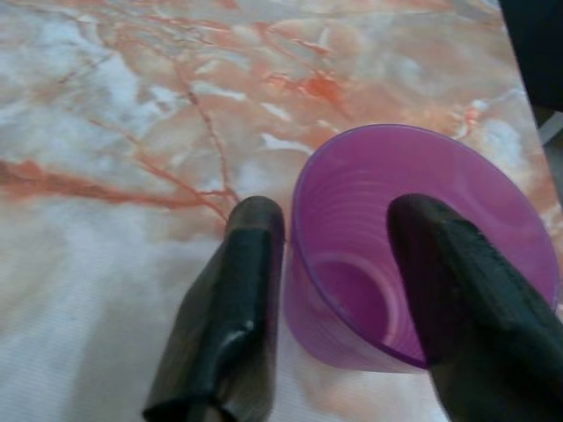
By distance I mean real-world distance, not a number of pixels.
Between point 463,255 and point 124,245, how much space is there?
152 mm

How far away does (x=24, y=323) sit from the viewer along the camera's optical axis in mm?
147

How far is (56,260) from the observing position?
0.16 m

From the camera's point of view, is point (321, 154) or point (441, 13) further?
point (441, 13)

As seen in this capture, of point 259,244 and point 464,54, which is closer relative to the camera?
point 259,244

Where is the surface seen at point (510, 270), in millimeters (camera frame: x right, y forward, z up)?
(41, 64, -11)

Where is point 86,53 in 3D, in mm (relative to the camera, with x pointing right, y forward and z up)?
(-135, 247, 108)

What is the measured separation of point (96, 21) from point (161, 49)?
0.06 metres

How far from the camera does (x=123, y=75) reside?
0.24 metres

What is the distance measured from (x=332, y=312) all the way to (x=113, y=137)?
0.17 meters

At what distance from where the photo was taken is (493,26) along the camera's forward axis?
1.197 ft

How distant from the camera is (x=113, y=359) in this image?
144mm

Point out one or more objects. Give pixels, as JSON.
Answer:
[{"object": "purple cup", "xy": [378, 220]}]

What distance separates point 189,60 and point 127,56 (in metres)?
0.04

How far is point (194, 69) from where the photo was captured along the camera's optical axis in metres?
0.25

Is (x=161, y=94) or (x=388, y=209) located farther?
(x=161, y=94)

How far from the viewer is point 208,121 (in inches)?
8.89

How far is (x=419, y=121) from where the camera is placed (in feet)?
0.85
